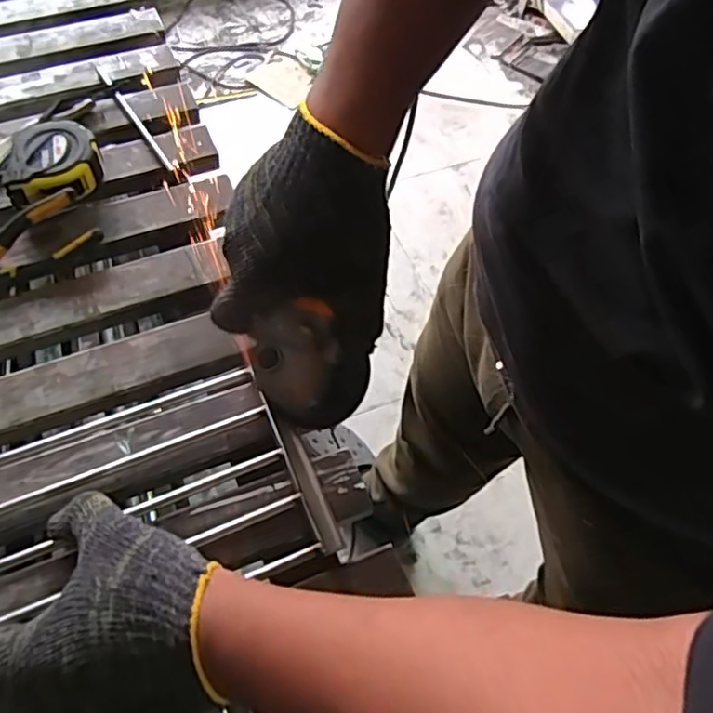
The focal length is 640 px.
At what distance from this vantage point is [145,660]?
1.248 feet

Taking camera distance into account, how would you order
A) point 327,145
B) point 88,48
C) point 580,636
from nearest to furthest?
point 580,636
point 327,145
point 88,48

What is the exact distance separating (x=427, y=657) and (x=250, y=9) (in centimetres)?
223.2

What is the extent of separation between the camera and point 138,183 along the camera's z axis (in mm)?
613

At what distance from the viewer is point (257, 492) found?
492 mm

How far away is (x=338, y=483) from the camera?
504 mm

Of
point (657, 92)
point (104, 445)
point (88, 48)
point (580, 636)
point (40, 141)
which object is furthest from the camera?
point (88, 48)

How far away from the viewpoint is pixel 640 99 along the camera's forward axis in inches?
10.72

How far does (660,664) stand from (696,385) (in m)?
0.110

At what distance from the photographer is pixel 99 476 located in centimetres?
47.0

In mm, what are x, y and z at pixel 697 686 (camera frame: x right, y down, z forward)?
(112, 107, 249)

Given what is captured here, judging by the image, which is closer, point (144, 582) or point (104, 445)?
point (144, 582)

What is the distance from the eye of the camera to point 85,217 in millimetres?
580

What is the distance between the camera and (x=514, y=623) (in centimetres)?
30.6

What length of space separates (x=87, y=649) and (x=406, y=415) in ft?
2.114

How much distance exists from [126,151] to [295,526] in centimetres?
41.3

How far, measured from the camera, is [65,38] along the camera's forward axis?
2.275 ft

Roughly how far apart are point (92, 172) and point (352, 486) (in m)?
0.373

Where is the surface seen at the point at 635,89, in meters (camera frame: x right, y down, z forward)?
(0.118, -0.115, 0.273)

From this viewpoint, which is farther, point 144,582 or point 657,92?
point 144,582

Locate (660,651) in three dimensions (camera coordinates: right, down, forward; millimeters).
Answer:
(110, 105, 271)

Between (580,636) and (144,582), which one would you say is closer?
(580,636)

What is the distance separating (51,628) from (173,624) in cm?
6.9
